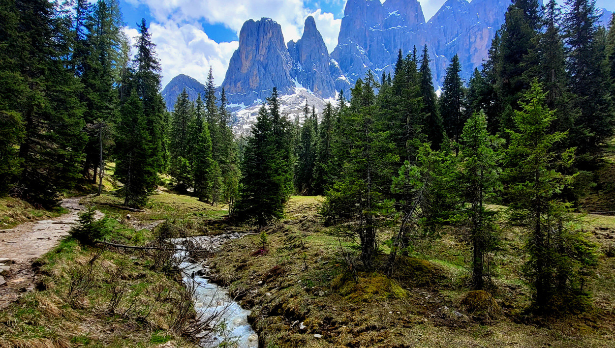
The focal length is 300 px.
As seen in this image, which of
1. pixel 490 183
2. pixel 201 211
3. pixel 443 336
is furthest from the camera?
pixel 201 211

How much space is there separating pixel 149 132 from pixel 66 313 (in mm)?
28559

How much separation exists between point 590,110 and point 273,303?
31174mm

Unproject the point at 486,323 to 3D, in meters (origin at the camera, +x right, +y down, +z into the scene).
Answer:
(4.92, 4.09, 7.51)

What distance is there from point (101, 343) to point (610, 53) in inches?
2163

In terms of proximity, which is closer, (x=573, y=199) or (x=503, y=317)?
(x=503, y=317)

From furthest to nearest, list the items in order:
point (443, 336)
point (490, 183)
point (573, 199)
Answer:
point (573, 199)
point (490, 183)
point (443, 336)

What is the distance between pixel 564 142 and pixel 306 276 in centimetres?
2214

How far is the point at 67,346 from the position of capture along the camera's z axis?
18.0 ft

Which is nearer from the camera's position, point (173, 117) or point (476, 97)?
point (476, 97)

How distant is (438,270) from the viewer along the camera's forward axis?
40.4 feet

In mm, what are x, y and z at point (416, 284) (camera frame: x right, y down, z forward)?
(4252, 4254, 10854)

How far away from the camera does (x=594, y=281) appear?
982 cm

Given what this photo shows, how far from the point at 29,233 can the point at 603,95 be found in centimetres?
4157

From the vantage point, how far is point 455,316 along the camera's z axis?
7912 mm

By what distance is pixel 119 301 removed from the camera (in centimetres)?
833

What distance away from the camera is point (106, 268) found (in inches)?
425

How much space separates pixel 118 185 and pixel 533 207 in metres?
40.2

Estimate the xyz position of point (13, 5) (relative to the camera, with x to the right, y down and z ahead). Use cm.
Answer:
(-1665, -948, 1959)

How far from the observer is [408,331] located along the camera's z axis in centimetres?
730

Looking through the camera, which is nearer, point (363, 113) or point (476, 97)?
point (363, 113)

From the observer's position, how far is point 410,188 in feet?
38.6

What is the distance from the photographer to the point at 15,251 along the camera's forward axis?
1010 centimetres
